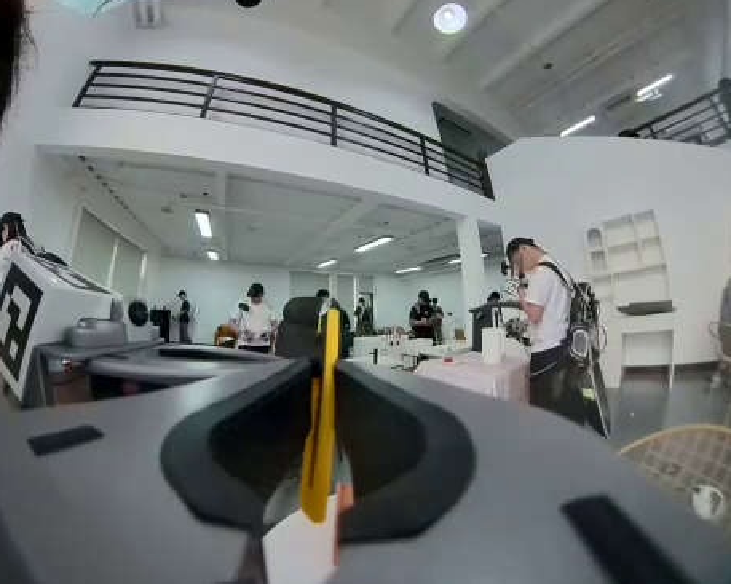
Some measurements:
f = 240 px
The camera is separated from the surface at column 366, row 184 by 256.1 cm.
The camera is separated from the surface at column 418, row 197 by 296.1 cm.
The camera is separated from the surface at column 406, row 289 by 618.3 cm.
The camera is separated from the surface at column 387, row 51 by 297.1 cm.
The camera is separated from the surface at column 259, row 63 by 207.9 cm.
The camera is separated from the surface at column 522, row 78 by 375.6 cm.
